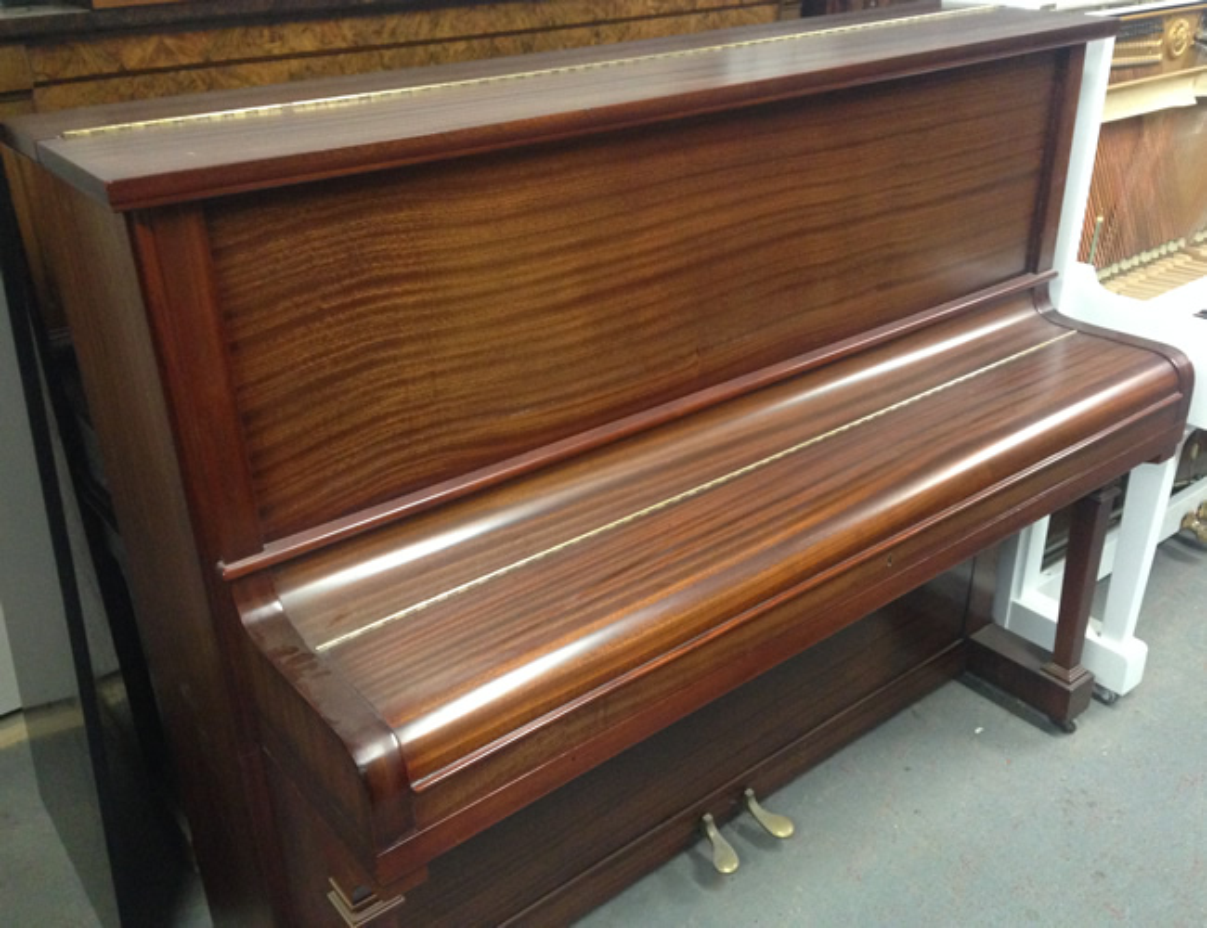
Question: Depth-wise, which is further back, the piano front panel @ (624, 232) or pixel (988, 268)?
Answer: I think pixel (988, 268).

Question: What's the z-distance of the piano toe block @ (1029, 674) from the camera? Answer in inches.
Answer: It's 118.7 inches away.

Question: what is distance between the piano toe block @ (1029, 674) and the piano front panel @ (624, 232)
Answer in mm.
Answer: Around 1264 millimeters.

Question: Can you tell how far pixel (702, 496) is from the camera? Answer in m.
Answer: Its depth is about 2.301 meters.

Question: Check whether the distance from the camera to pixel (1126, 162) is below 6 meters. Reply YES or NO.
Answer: YES

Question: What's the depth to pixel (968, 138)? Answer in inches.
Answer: Roughly 103.3 inches from the viewpoint.

